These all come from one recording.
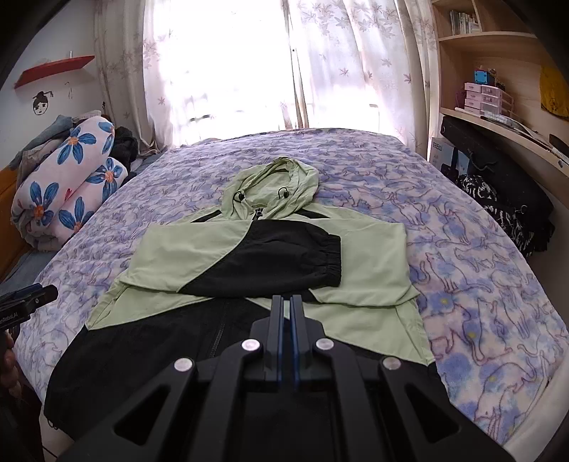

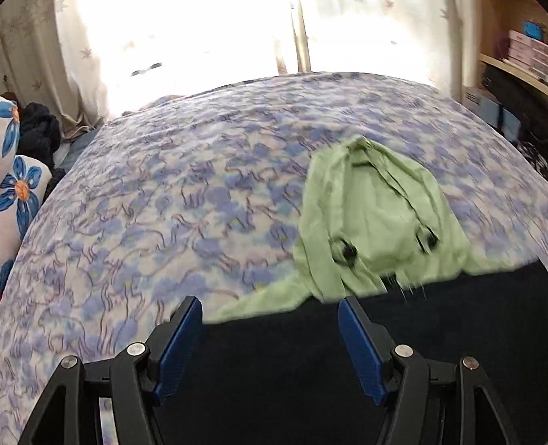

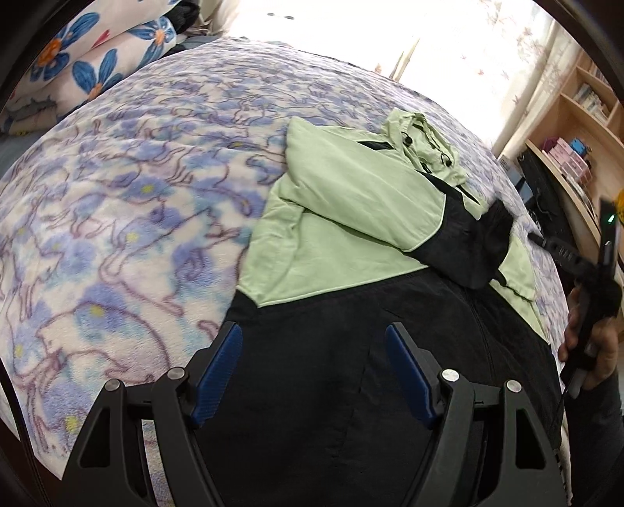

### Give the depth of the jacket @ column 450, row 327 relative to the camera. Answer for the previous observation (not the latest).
19.7 cm

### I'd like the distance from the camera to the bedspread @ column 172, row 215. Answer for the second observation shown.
39.8 cm

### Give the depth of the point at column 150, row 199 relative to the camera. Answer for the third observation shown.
20.2 cm

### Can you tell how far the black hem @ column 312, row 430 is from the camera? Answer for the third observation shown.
13.1 cm

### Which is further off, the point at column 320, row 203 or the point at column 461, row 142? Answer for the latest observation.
the point at column 461, row 142

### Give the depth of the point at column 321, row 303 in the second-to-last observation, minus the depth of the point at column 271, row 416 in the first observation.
7.4 cm

